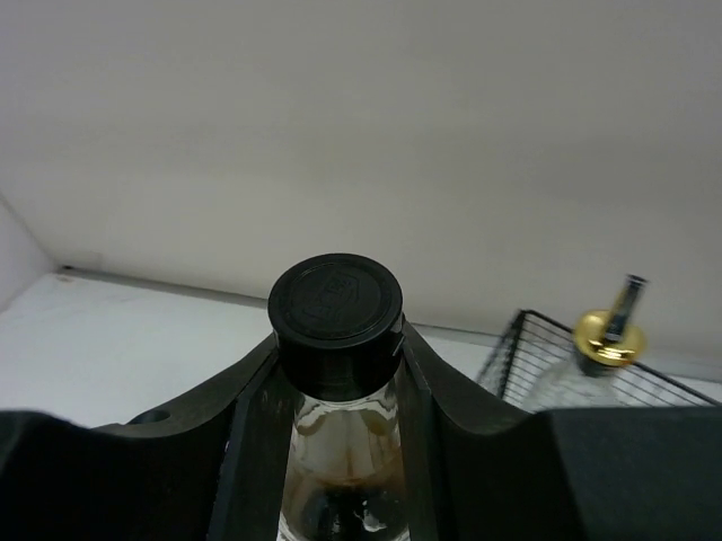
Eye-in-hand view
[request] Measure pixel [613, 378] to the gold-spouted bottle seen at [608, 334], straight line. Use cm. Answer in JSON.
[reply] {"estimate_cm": 5.0}
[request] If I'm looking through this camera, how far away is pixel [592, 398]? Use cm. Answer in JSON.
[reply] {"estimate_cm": 27.7}
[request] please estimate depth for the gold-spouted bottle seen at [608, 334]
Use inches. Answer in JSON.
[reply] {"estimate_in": 9.4}
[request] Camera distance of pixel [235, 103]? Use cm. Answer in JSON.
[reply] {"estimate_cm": 48.9}
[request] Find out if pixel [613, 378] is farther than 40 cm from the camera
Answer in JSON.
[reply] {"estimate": false}
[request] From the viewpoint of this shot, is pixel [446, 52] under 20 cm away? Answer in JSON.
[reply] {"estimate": false}
